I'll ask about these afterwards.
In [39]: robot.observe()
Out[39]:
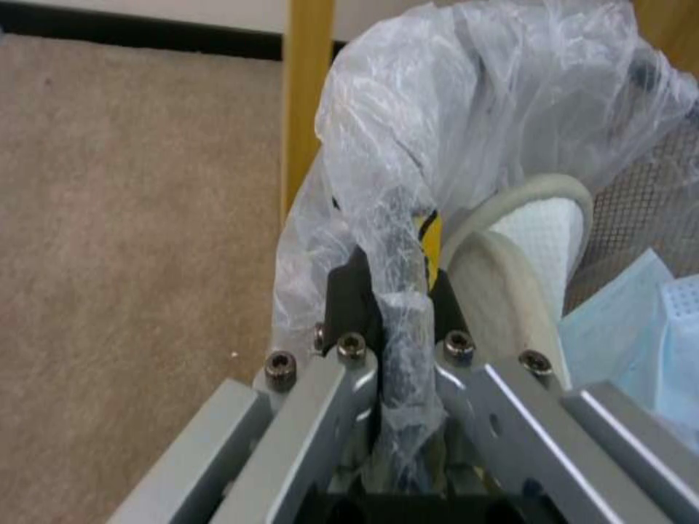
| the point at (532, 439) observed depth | 7.1 cm |
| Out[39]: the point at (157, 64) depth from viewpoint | 69.2 cm |
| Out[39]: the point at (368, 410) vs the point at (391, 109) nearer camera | The point at (368, 410) |
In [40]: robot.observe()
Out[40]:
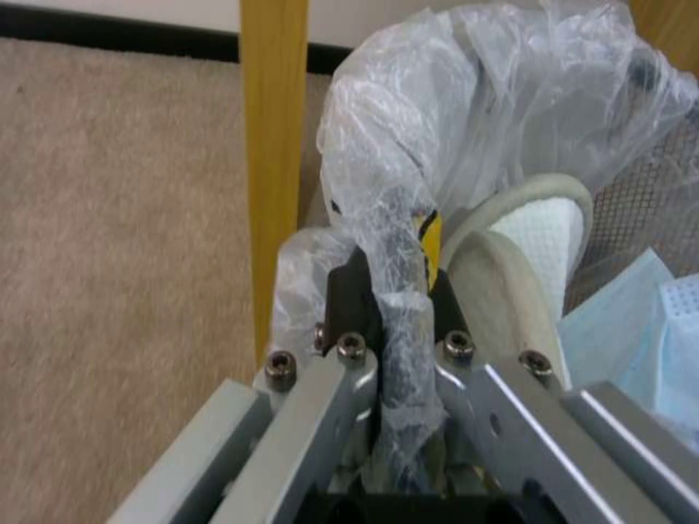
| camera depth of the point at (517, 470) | 7.5 cm |
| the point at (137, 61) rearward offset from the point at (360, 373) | 55.7 cm |
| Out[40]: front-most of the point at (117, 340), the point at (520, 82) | The point at (520, 82) |
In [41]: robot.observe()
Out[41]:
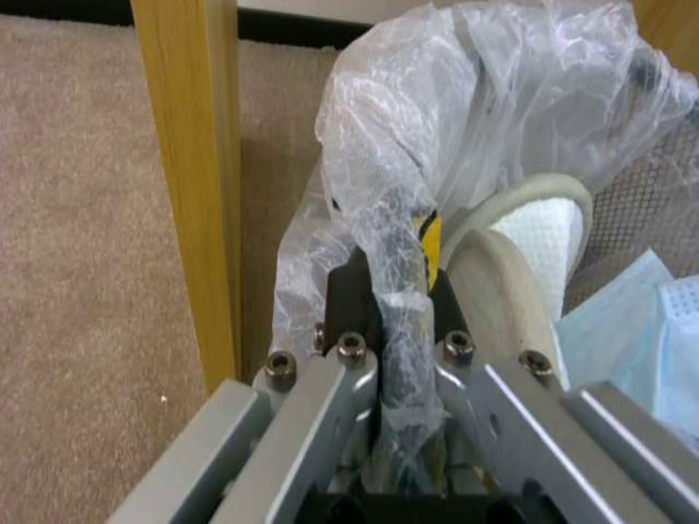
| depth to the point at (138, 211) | 45.6 cm |
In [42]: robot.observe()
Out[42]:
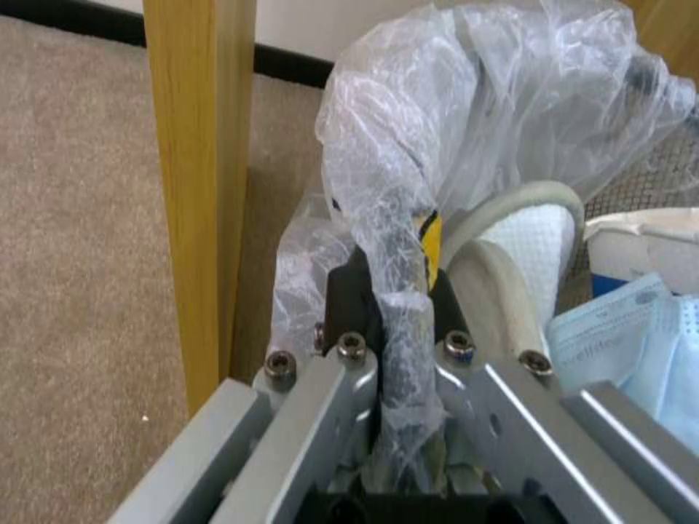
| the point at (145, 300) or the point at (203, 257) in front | The point at (203, 257) |
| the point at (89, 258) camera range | 41.9 cm |
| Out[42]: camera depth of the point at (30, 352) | 35.2 cm |
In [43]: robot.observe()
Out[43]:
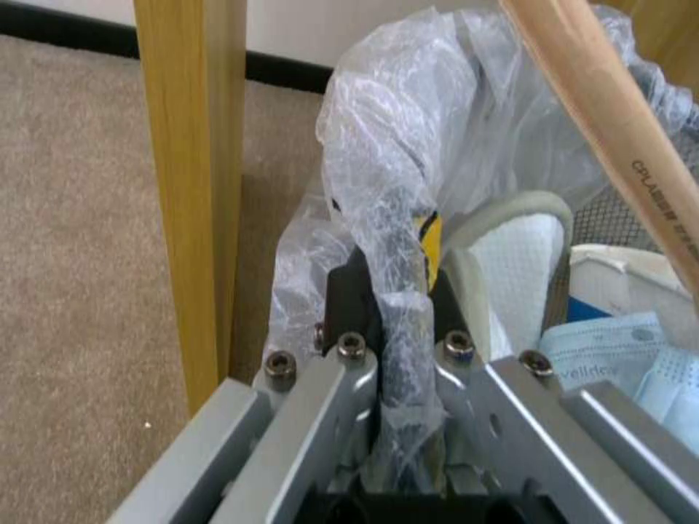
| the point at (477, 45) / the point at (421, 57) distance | 2.7 cm |
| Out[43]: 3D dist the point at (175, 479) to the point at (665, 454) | 9.0 cm |
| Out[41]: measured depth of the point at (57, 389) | 34.2 cm |
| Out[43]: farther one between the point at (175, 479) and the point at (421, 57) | The point at (421, 57) |
